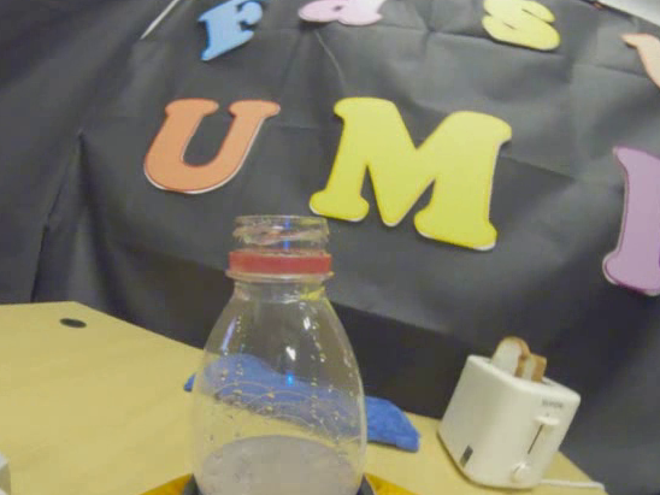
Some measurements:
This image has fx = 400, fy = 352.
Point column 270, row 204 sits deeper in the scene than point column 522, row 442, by 45cm.
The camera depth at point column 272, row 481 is 9cm.
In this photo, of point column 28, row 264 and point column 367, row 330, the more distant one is point column 28, row 264.
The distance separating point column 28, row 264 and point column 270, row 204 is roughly 85cm.
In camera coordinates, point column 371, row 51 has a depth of 90cm.
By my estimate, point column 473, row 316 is 65cm from the camera.
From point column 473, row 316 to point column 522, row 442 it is 29cm.
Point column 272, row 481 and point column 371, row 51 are 106cm apart.
